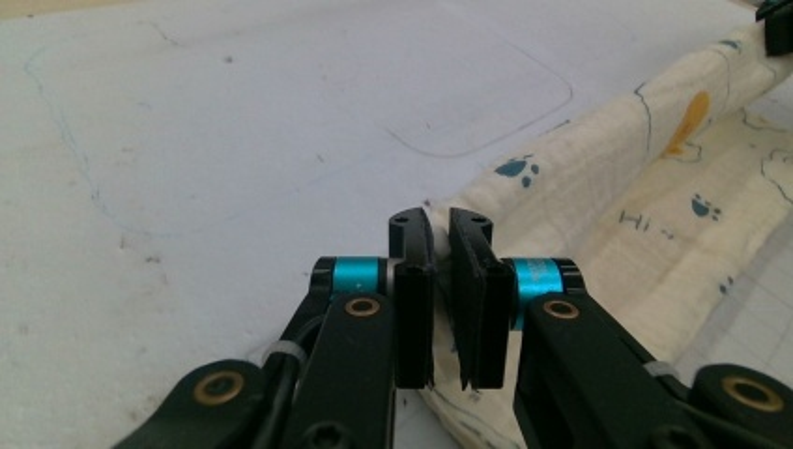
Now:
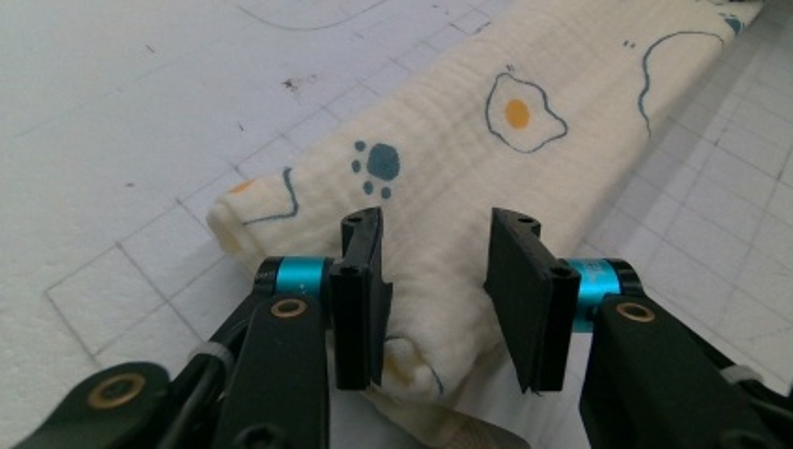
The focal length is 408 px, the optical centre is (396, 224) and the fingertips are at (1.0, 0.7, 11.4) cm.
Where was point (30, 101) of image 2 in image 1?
[235, 192]
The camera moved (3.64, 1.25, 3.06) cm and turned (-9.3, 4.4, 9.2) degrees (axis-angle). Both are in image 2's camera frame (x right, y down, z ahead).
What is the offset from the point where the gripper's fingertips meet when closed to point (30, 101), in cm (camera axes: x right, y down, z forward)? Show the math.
Same point in image 1: (235, 192)
Lens distortion: small
Without the rotation = (235, 192) rotated by (9.3, -4.4, -9.2) degrees = (185, 152)
Shift in x = 185 − 30 = 155 px
Pixels from centre = 185 − 396 = -211 px
Depth = (focal length × move right − pixels from centre × move ahead) ÷ shift = (408 × 3.64 − (-211) × 3.06) ÷ 155 = (1485.12 − (-645.66)) ÷ 155 = 2130.78 ÷ 155 = 13.7 cm
Right of the camera = (x − centre x) × depth ÷ focal length = (30 − 396) × 13.7 ÷ 408 = -12.3 cm
Down from the camera = (y − centre y) × depth ÷ focal length = (101 − 224) × 13.7 ÷ 408 = -4.1 cm
Offset = (right, down, depth) − fingertips = (-12.3, -4.1, 13.7) − (1.0, 0.7, 11.4) = (-13.3, -4.8, 2.3) cm
Between the fingers? no
